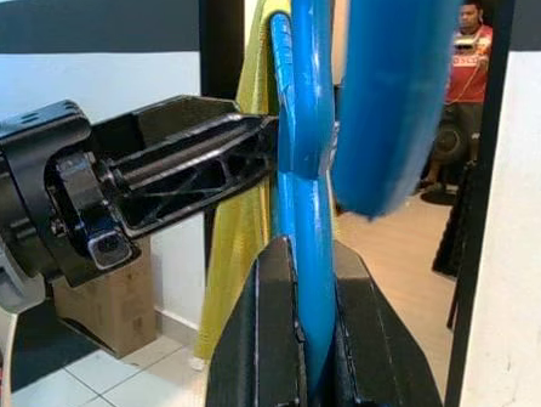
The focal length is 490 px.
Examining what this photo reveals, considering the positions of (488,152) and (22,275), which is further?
(488,152)

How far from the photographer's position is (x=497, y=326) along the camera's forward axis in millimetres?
1025

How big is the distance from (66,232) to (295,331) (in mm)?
92

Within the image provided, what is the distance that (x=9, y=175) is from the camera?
0.14m

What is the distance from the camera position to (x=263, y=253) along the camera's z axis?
9.1 cm

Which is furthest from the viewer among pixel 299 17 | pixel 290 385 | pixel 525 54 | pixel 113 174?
pixel 525 54

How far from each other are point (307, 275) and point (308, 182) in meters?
0.02

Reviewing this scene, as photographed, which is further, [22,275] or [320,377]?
[22,275]

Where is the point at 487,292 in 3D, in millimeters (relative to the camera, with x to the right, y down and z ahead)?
(440, 180, 1021)

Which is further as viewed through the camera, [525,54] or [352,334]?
[525,54]

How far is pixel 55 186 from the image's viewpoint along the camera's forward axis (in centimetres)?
14.0

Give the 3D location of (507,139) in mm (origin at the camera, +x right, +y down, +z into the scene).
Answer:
(440, -120, 922)

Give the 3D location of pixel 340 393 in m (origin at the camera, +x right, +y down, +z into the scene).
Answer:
(0.009, 0.026, 0.069)

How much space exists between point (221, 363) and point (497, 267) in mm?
1036

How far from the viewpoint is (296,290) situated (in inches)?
3.05

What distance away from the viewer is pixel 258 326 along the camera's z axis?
7.4cm

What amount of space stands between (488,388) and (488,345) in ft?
0.33

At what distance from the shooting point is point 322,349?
0.07 meters

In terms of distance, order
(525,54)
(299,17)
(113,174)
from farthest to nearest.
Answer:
1. (525,54)
2. (113,174)
3. (299,17)

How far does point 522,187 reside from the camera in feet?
3.05

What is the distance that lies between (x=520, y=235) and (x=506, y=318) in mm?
181

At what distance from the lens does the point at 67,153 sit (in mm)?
140
